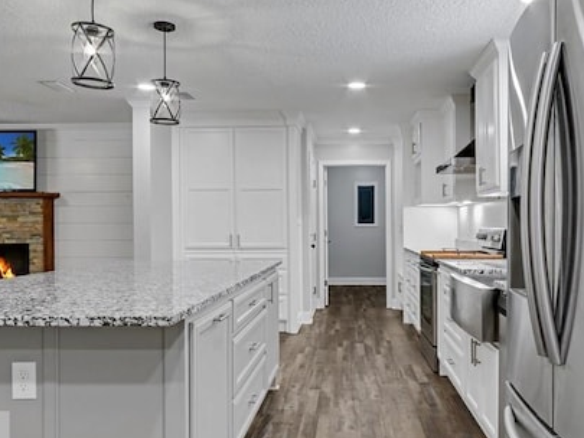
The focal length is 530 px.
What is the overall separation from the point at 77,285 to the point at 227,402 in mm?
799

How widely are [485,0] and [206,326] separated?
2.18 metres

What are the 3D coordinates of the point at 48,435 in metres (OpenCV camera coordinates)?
(-0.75, 0.67, 1.70)

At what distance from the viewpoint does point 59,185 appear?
21.8ft

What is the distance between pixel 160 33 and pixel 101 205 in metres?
3.63

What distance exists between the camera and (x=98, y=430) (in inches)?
66.1

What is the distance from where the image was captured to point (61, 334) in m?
1.70

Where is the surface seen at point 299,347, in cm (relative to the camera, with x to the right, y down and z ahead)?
(7, 119, 490)

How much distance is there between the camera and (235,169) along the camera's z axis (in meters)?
5.74

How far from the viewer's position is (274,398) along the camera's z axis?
3.46m

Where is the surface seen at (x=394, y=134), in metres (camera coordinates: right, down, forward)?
(1.38, -1.13, 7.06)

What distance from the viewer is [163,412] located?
65.4 inches

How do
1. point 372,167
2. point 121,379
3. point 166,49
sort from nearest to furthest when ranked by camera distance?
1. point 121,379
2. point 166,49
3. point 372,167

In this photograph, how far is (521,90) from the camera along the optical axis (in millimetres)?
1362

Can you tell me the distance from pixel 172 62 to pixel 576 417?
3692 millimetres

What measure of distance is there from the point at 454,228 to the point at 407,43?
2.84 m

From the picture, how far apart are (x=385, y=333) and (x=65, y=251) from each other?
3.94m

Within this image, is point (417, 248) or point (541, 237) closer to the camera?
point (541, 237)

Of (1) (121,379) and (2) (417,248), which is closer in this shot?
(1) (121,379)

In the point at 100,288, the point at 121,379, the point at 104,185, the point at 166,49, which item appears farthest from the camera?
the point at 104,185

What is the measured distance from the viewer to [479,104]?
12.5 feet

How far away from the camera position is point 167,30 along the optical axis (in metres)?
3.31

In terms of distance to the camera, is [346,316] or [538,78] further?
[346,316]
